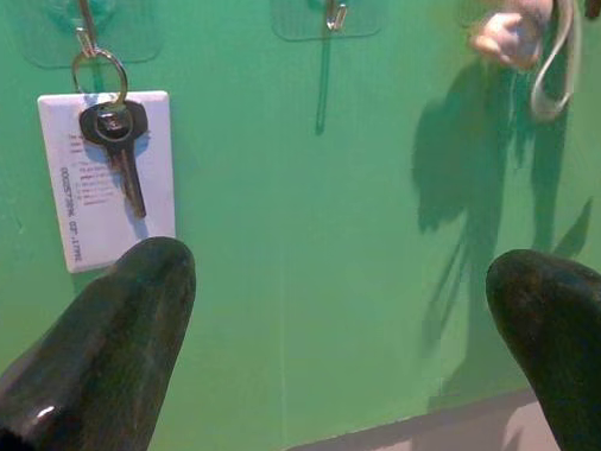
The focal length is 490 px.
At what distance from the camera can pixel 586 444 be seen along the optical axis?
7.0 centimetres

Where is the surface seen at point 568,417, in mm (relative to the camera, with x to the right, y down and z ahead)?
(42, 30, 75)

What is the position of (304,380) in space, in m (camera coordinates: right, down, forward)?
(0.004, 0.108, 0.336)

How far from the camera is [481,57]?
244 mm

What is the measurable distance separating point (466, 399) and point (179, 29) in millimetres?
359

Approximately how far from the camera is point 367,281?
30.4cm

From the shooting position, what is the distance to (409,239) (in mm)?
295

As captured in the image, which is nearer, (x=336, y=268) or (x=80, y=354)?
(x=80, y=354)

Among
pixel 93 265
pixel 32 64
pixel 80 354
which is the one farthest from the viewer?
pixel 93 265

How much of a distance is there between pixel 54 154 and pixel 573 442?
0.689 feet

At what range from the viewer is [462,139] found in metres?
0.27

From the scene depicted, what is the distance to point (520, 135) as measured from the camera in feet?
0.90

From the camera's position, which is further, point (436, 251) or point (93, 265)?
point (436, 251)

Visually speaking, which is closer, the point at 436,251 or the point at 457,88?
the point at 457,88

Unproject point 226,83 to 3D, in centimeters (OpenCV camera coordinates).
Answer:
(-3.3, -6.4, 22.1)

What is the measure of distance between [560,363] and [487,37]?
19.2cm

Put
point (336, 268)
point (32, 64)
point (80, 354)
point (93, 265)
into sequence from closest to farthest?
point (80, 354), point (32, 64), point (93, 265), point (336, 268)

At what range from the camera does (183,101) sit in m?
0.22

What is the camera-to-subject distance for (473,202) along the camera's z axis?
0.958 feet

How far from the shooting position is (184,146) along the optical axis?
230mm

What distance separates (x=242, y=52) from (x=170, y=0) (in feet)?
0.12

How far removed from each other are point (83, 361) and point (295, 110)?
0.628 feet
